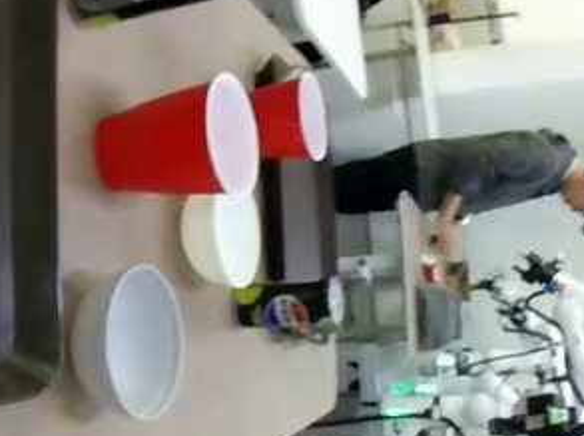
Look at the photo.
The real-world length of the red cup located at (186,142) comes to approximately 13cm.
